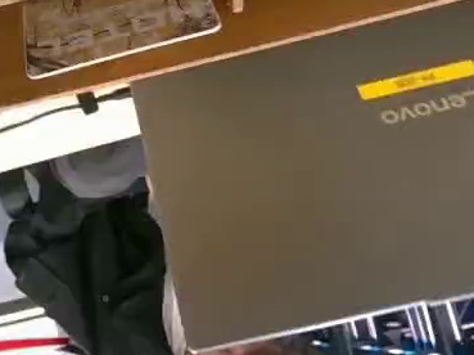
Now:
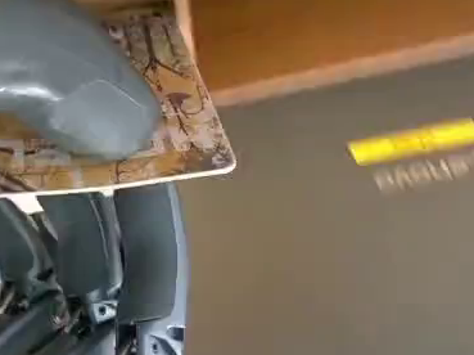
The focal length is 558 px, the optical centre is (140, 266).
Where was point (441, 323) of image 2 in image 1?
[444, 243]
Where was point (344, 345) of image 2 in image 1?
[359, 266]
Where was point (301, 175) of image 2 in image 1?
[313, 114]
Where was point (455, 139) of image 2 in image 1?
[453, 75]
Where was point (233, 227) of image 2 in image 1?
[252, 164]
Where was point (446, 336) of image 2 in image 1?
[448, 254]
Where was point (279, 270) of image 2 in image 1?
[297, 203]
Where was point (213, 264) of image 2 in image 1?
[237, 199]
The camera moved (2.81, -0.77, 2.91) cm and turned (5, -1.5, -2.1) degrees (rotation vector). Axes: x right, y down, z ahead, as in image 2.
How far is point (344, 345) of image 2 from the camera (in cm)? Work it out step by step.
Match in image 1: (359, 266)
Lens distortion: small
Without the rotation = (359, 266) rotated by (-5, 1.5, 2.1) degrees = (376, 324)
Shift in x = 376 − 344 = 32 px
Pixels from centre = 376 − 140 = 236 px
Depth = (focal length × move right − pixels from centre × move ahead) / shift = (558 × 2.81 − 236 × 2.91) / 32 = (1567.98 − 686.76) / 32 = 881.22 / 32 = 27.5 cm
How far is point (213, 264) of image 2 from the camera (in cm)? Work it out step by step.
Match in image 1: (237, 199)
Lens distortion: small
Without the rotation = (237, 199) rotated by (-5, 1.5, 2.1) degrees = (253, 252)
Shift in x = 253 − 213 = 40 px
Pixels from centre = 253 − 140 = 113 px
Depth = (focal length × move right − pixels from centre × move ahead) / shift = (558 × 2.81 − 113 × 2.91) / 40 = (1567.98 − 328.83) / 40 = 1239.15 / 40 = 31.0 cm
